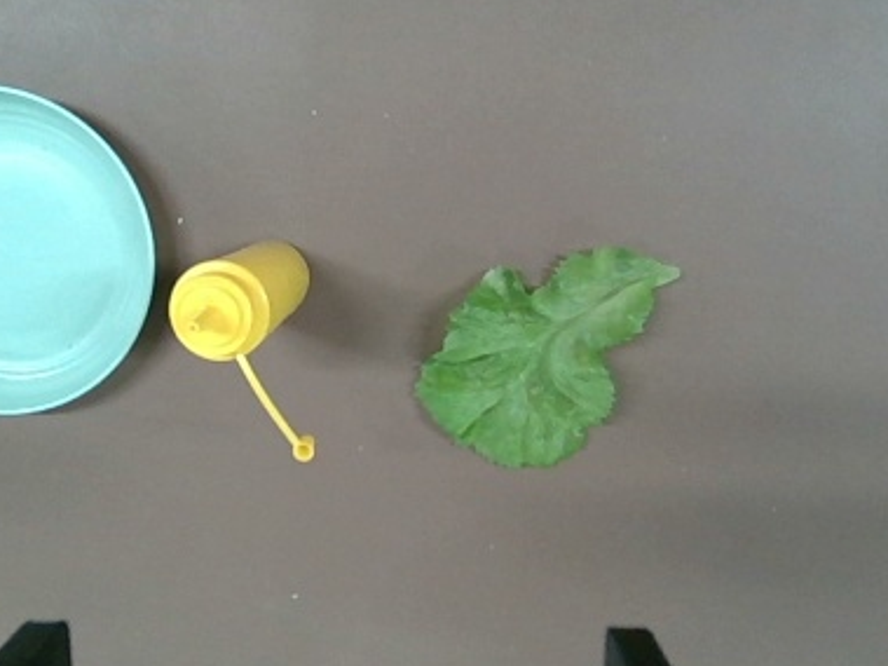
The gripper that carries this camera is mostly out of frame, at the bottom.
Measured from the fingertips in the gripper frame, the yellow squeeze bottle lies 6.3 centimeters to the left, 4.0 centimeters up and 25.5 centimeters forward.
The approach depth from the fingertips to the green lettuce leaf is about 39.2 centimeters.
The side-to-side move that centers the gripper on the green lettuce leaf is 8.3 centimeters to the right.
